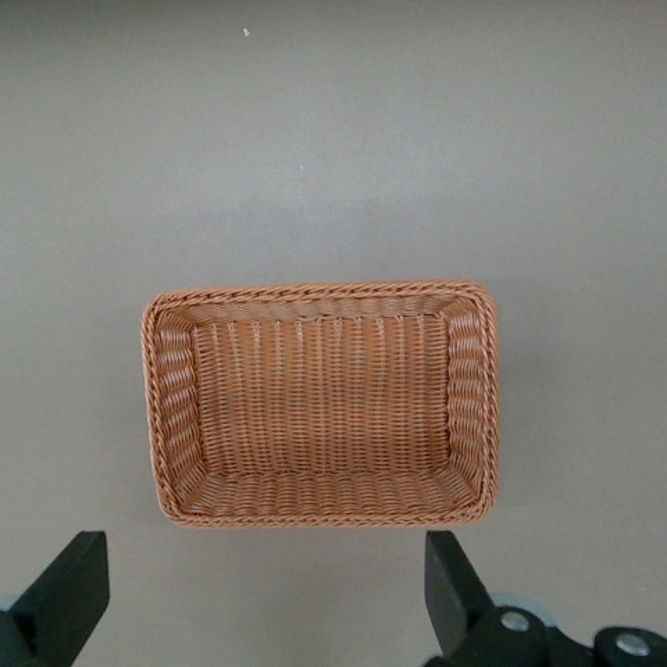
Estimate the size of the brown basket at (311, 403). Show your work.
Real span ≈ 33.6 cm
Opposite edges: (150, 411), (497, 401)
Span in pixels = √((497 - 150)² + (411 - 401)²) = 347 px
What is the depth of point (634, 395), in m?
0.57
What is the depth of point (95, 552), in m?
0.14
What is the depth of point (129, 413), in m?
0.60
